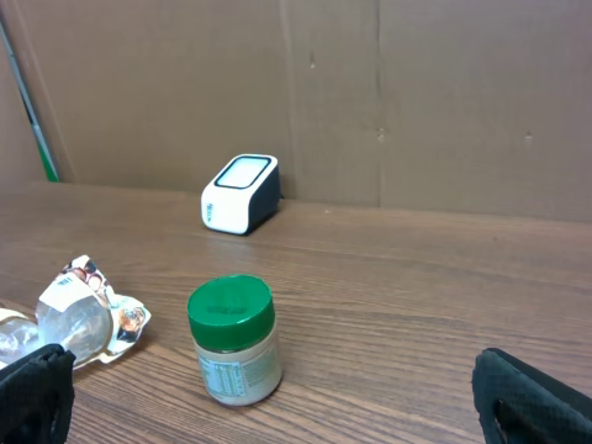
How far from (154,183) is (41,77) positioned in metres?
0.37

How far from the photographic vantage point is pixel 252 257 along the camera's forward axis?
1.763 ft

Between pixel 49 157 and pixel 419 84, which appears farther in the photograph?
pixel 49 157

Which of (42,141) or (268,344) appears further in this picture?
(42,141)

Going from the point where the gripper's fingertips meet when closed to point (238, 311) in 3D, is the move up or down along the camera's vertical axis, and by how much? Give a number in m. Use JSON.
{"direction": "down", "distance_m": 0.031}

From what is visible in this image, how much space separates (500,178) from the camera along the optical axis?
1.849 ft

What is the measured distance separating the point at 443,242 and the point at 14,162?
1.04 m

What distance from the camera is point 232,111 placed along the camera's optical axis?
0.70 metres

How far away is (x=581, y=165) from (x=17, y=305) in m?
0.73

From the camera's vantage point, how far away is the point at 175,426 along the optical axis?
30.6cm

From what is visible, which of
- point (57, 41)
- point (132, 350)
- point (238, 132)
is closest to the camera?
point (132, 350)

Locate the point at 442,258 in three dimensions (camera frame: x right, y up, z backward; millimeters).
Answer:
(178, -44, -492)

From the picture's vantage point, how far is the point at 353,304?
1.397 feet

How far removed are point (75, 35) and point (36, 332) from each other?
66.2cm

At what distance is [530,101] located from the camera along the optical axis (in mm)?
512

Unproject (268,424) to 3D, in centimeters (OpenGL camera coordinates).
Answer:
(-2.1, -15.3, -30.1)

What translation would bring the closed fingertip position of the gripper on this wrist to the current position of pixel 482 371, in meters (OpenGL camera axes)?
(0.048, -0.001, -0.001)

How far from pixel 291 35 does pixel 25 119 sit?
793mm

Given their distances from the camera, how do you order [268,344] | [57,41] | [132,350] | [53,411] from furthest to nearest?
[57,41] → [132,350] → [268,344] → [53,411]

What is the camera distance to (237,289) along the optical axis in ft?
1.05

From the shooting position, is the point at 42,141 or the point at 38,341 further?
the point at 42,141

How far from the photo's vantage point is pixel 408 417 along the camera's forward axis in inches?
11.72

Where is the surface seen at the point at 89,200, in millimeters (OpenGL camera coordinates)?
(-429, 45, -813)

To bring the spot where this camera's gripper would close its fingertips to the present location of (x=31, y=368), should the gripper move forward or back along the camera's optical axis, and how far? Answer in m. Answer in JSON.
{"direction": "back", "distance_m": 0.019}

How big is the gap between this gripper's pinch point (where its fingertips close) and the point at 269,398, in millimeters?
253

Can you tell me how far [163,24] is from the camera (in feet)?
2.24

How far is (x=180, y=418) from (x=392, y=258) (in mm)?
305
